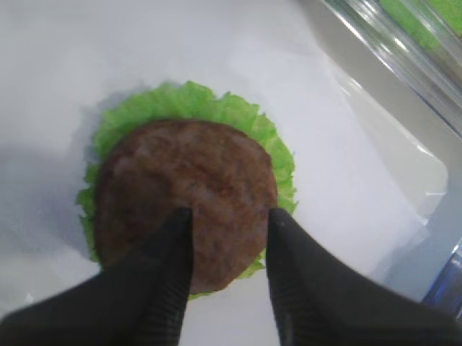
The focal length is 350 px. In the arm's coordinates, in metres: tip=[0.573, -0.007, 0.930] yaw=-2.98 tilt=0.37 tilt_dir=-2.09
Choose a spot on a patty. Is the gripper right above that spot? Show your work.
Patty: at (183, 191)
Where the gripper would land: (208, 205)
Error right in the image ≈ -0.012 m
Error up in the image ≈ 0.008 m
Image right, in the arm's axes = (cos(yaw), sin(yaw)) = (cos(-2.98), sin(-2.98)) = (-0.987, -0.161)
Image up, in the arm's axes = (-sin(yaw), cos(yaw)) = (0.161, -0.987)
Move = error right · image right + error up · image up = -0.012 · (-0.987, -0.161) + 0.008 · (0.161, -0.987) = (0.013, -0.006) m
Target = tip + move = (0.573, -0.007) + (0.013, -0.006) = (0.586, -0.013) m
Length of the move = √(0.013² + (-0.006)²) = 0.014 m
Lined up (within 0.02 m)? 0.014 < 0.02, so yes
